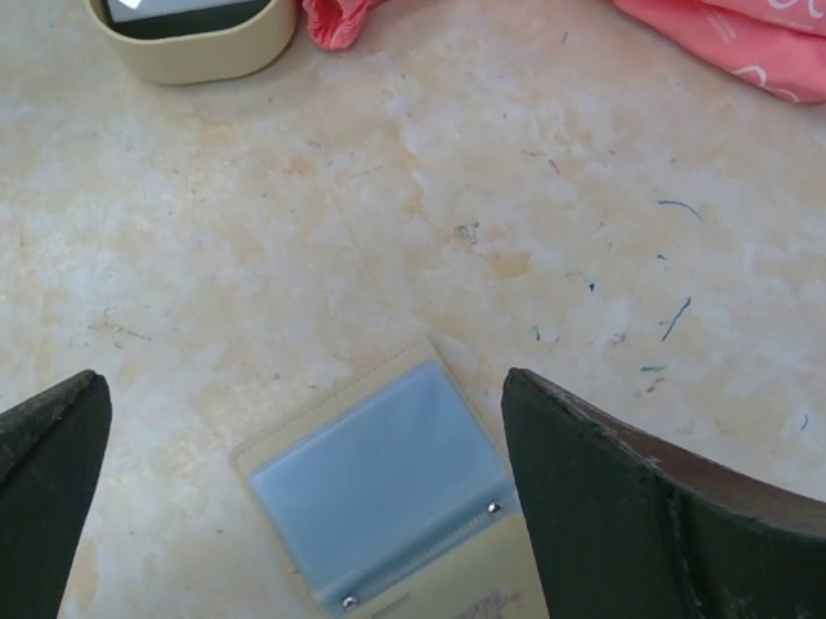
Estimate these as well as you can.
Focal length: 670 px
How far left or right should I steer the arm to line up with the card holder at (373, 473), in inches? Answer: 1.0 to the right
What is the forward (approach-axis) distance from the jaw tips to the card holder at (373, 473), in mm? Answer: 43
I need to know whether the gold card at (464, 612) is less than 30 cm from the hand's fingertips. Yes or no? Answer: yes
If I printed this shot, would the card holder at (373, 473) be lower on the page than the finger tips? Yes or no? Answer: yes
